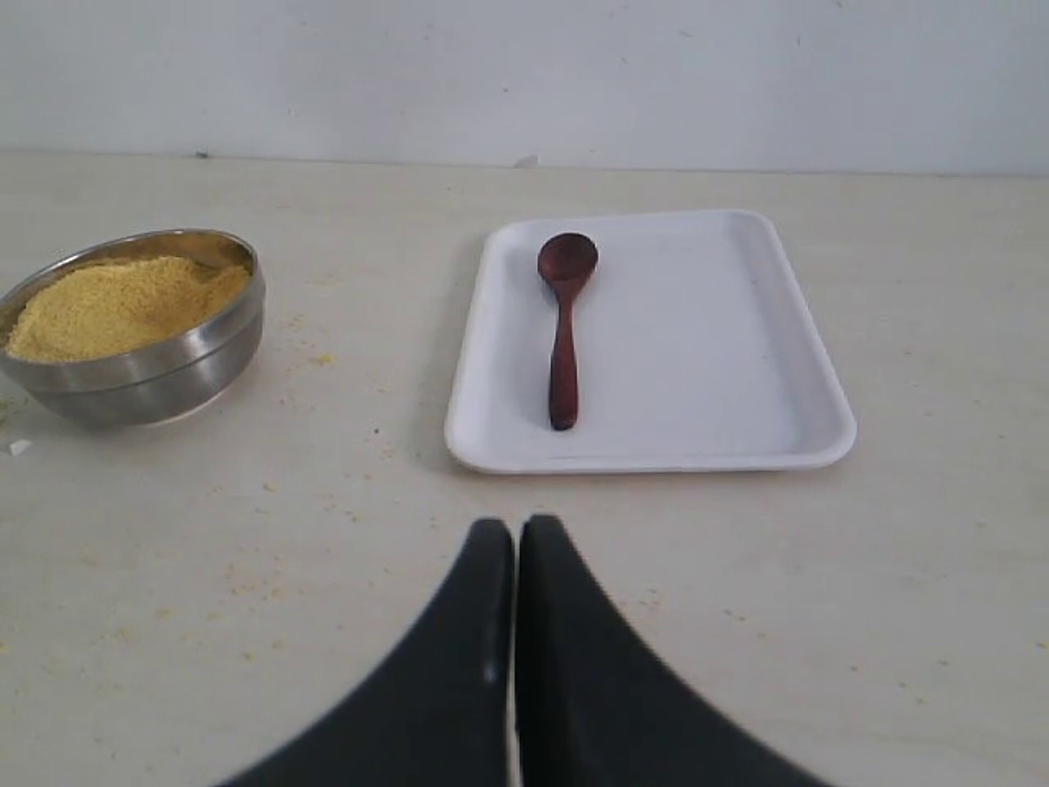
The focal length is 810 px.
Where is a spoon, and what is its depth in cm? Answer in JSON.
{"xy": [566, 254], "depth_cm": 52.9}
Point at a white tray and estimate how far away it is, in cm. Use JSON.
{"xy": [708, 373], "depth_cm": 44.0}
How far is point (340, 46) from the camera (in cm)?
66.7
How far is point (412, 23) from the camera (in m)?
0.641
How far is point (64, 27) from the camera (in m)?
0.720
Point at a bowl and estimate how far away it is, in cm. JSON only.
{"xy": [161, 381], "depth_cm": 40.3}
